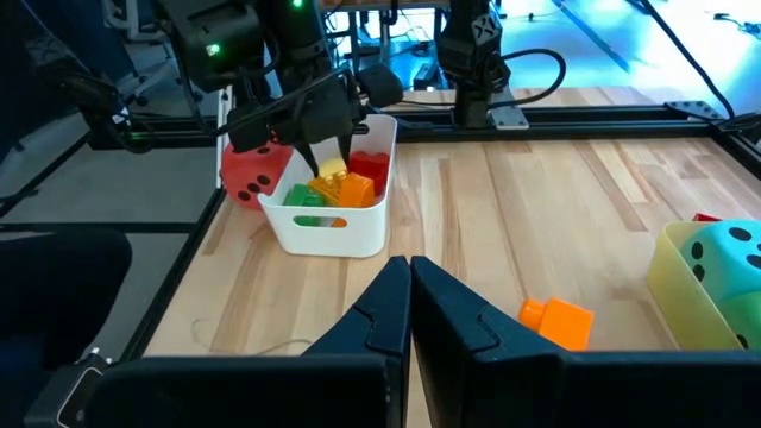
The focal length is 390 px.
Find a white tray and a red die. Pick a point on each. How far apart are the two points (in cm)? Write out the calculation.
White tray: at (327, 226), depth ≈ 42.0 cm
Red die: at (249, 172), depth ≈ 47.2 cm
Difference across the image ≈ 12.1 cm
Depth difference = 47.2 − 42.0 = 5.2 cm
Distance = √(difference across the image² + depth difference²) = √(12.1² + 5.2²) = 13.2 cm
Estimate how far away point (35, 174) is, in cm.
214.4
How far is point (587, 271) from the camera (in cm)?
41.1
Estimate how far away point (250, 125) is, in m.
0.380
